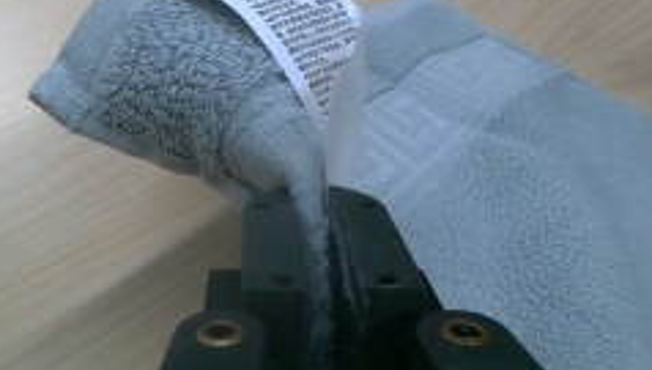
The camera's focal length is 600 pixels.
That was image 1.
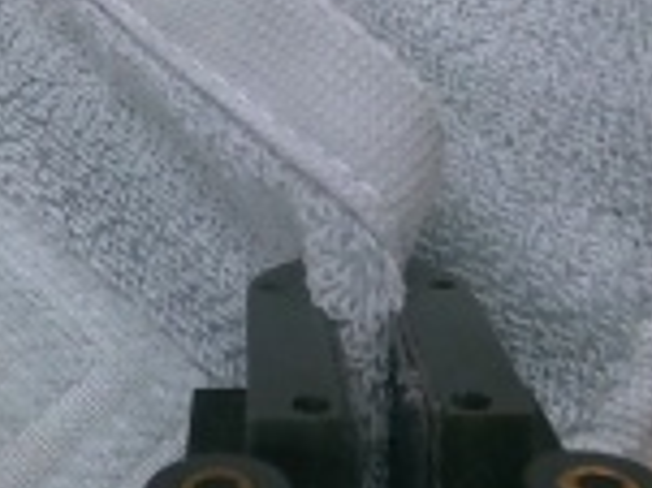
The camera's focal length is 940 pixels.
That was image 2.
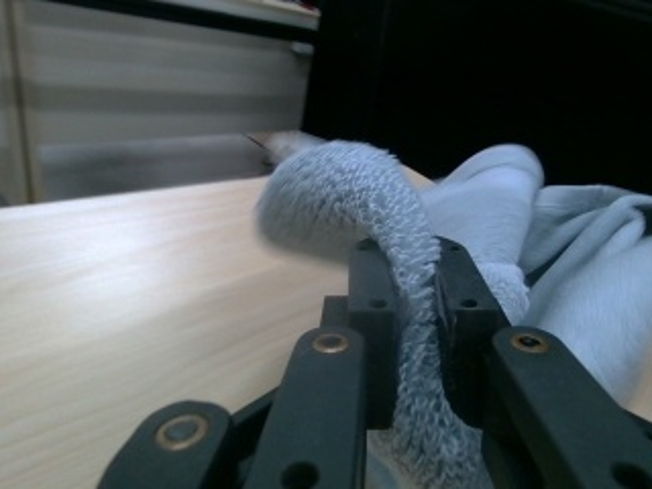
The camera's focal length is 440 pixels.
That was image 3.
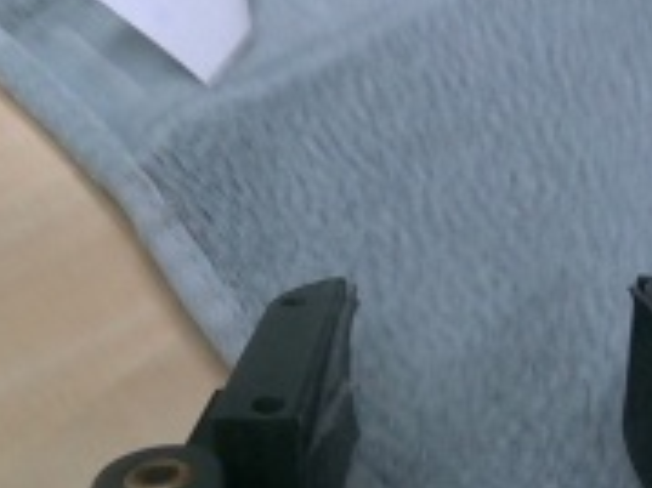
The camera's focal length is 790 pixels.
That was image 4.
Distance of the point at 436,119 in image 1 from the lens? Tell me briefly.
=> Roughly 28.0 centimetres.
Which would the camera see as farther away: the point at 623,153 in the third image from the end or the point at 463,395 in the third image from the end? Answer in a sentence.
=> I'd go with the point at 623,153 in the third image from the end.
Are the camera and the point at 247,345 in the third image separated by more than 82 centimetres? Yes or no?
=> No
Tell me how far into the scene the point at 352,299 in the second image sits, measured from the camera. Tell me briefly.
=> Depth: 9.9 centimetres.
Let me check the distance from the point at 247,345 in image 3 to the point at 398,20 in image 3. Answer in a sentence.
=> The distance is about 127.2 centimetres.
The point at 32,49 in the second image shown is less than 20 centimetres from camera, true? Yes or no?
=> Yes
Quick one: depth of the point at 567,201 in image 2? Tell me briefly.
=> Approximately 10.8 centimetres.
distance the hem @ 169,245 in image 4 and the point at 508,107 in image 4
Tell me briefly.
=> About 6.9 centimetres, straight-line.
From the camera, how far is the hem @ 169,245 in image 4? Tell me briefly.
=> Close to 13.7 centimetres.
